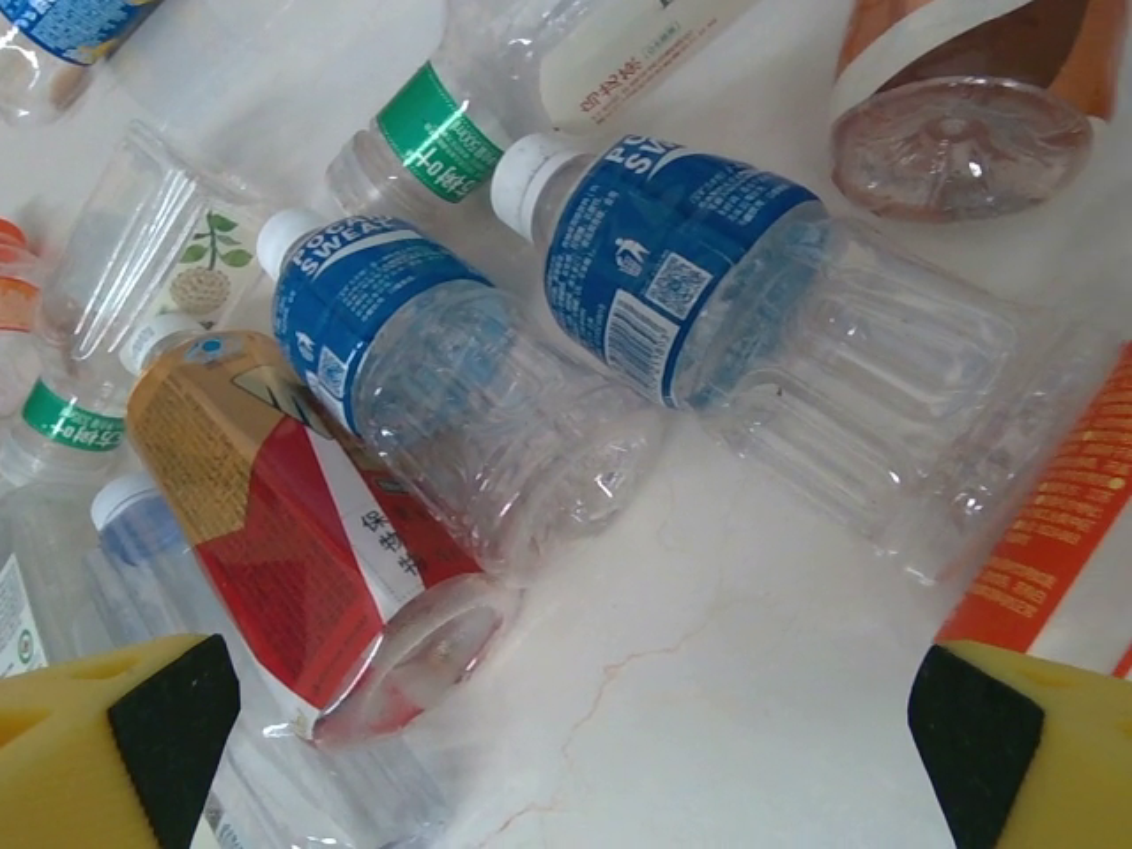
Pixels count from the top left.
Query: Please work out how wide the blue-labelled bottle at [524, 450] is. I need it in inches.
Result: around 2.3 inches
